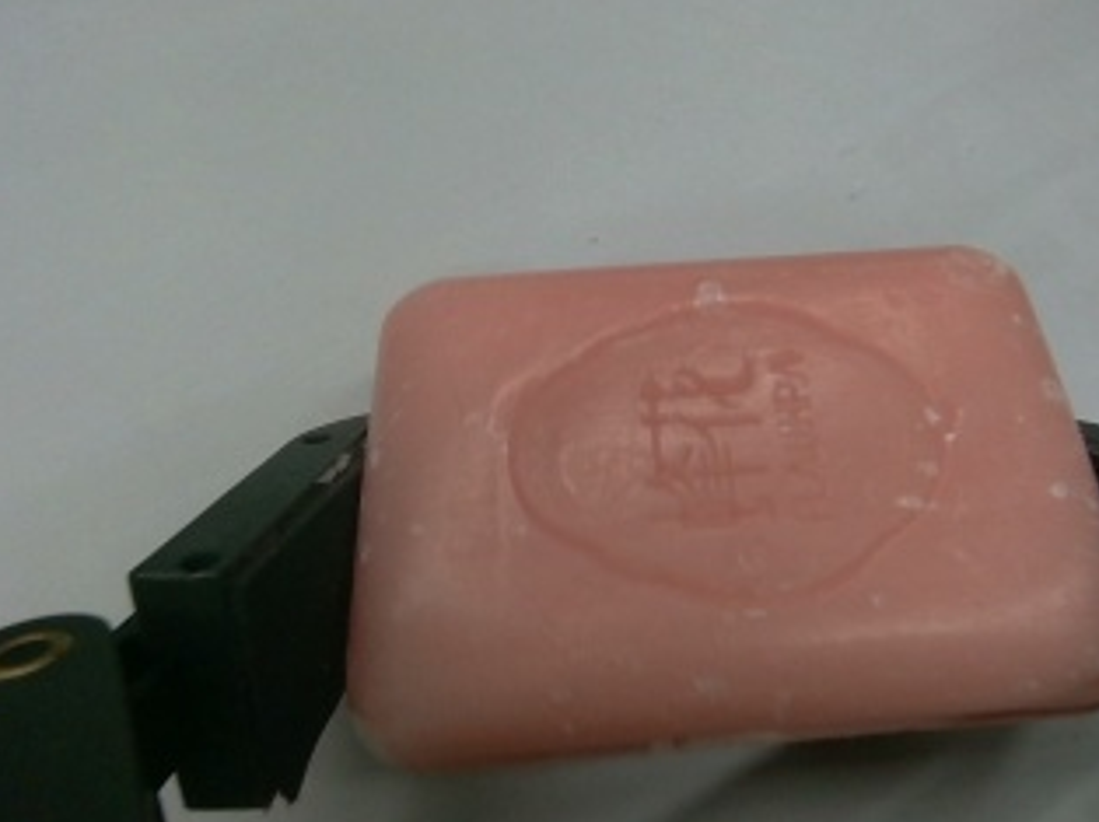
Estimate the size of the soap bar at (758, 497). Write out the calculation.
True size ≈ 6.8 cm
Edges: (363, 530), (1089, 471)
Apparent size = sqrt((1089 - 363)^2 + (530 - 471)^2) = 728 px
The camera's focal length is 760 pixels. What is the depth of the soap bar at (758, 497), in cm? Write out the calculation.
Distance from the camera = focal length * true size / apparent size = 760 * 6.8 / 728 = 7.1 cm
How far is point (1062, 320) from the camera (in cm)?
11.7
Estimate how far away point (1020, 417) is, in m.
0.073
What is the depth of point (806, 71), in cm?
14.2
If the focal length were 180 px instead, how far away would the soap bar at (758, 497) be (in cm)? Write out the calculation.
Distance from the camera = focal length * true size / apparent size = 180 * 6.8 / 728 = 1.7 cm
